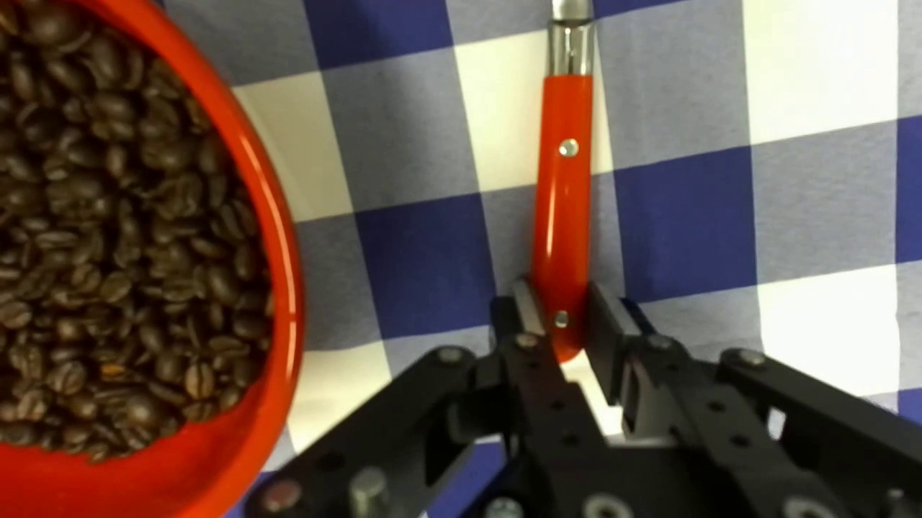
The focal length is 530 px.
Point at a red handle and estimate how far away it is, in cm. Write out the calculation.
Location: (564, 202)
Edge pixels: (535, 217), (589, 219)
Span in pixels = sqrt((589 - 535)**2 + (219 - 217)**2) = 54 px
Actual span ~ 1.6 cm
Depth = focal length * actual span / span in pixels = 530 * 1.6 / 54 = 15.7 cm
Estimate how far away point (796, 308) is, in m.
0.168
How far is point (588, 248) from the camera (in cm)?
16.0
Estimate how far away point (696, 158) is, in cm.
15.8
